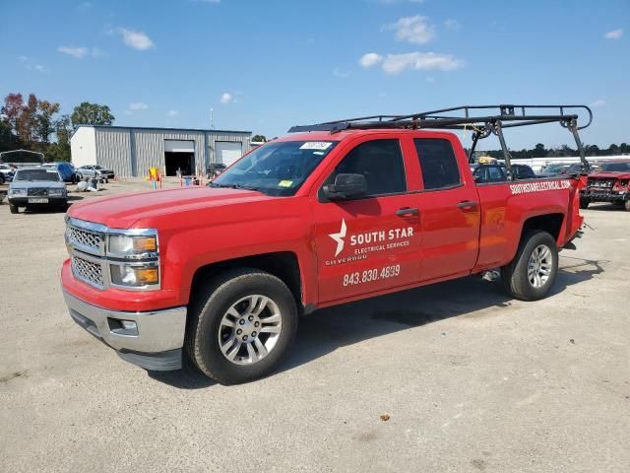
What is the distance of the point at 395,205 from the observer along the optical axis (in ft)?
14.7

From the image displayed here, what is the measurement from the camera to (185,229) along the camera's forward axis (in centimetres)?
346

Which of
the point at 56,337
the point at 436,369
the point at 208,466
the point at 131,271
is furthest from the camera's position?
the point at 56,337

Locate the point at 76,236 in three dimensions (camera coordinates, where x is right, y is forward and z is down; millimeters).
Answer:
(-1846, 3924, 4)

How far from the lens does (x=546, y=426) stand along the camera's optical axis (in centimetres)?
319

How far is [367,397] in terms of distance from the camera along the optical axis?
11.8 ft

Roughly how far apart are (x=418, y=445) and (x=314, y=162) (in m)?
2.37

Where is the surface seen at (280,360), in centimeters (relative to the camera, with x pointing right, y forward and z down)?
(-28, 401, 98)

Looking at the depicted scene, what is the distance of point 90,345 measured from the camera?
464 cm

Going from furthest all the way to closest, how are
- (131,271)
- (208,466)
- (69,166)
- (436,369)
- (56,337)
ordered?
(69,166), (56,337), (436,369), (131,271), (208,466)

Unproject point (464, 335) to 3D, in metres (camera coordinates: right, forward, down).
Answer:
(1.41, 4.81, 0.94)

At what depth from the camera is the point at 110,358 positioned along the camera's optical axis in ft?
14.3

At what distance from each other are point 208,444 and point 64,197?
16.7m

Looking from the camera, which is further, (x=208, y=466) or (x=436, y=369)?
(x=436, y=369)

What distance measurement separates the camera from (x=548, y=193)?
596 cm

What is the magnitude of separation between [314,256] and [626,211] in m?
16.7

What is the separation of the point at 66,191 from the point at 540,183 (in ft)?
54.1

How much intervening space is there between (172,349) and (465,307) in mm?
3483

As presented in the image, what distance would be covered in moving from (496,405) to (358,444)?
1076 millimetres

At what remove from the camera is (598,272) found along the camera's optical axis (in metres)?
7.59

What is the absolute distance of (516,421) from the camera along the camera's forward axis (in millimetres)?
3250

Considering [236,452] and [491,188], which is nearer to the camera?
[236,452]

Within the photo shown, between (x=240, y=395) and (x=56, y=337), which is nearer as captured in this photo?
(x=240, y=395)
